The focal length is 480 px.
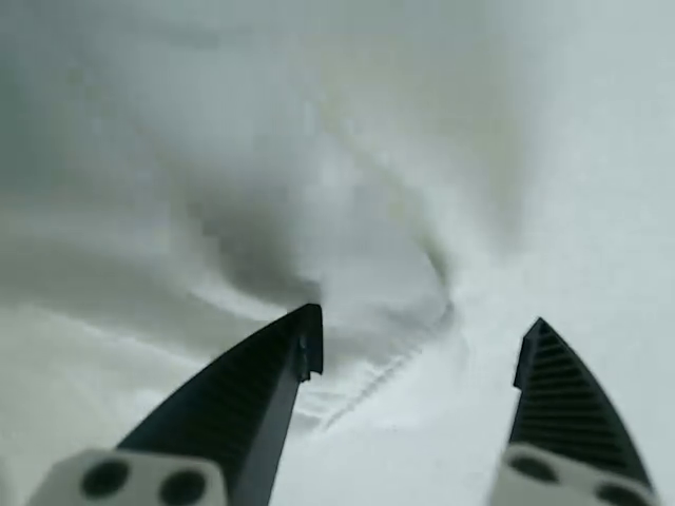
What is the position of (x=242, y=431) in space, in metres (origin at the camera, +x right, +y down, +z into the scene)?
(-0.016, 0.033, 0.086)

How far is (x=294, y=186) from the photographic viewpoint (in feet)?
0.421

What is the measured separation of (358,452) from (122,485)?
0.116 metres

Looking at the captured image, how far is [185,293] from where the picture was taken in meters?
0.144

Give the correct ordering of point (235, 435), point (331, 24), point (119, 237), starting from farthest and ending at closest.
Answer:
point (119, 237) → point (331, 24) → point (235, 435)

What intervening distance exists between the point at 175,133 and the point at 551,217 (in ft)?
0.334

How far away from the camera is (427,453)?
0.171m

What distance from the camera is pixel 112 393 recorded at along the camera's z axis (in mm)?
163

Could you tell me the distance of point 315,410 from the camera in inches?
6.43

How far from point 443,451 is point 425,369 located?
0.038 meters

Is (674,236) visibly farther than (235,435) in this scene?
Yes

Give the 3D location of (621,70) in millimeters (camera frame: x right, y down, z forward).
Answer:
(69, -42, 114)

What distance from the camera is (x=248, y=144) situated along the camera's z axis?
124mm

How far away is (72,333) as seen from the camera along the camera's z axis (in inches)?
5.98

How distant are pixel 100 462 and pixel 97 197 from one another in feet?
0.260

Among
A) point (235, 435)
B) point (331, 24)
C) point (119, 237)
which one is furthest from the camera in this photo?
point (119, 237)

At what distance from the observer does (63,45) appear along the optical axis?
0.114m

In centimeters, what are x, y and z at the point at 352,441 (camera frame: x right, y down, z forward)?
(0.8, 6.9, 17.0)

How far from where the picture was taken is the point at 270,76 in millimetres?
116

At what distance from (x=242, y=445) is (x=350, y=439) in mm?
95

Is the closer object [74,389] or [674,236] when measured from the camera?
[674,236]

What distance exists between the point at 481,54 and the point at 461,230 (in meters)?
0.045
